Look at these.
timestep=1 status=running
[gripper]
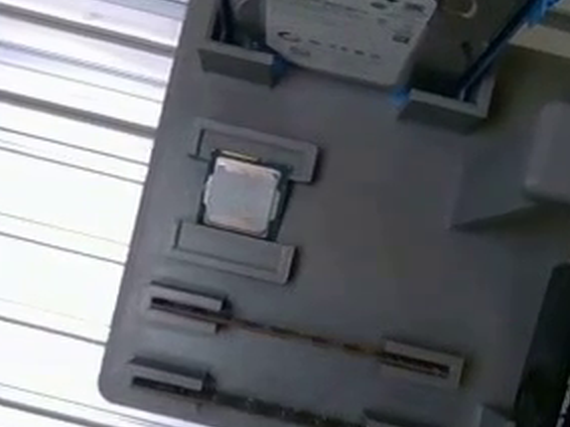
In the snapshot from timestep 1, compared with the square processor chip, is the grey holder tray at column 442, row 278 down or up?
down
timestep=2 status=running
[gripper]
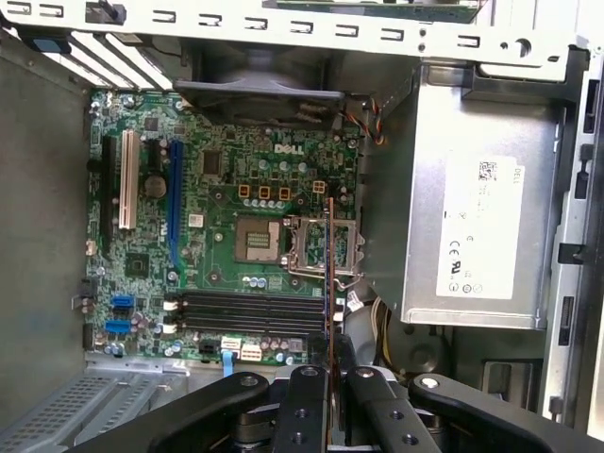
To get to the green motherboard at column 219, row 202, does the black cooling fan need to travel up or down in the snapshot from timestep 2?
down
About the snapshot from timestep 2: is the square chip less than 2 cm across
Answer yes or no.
no
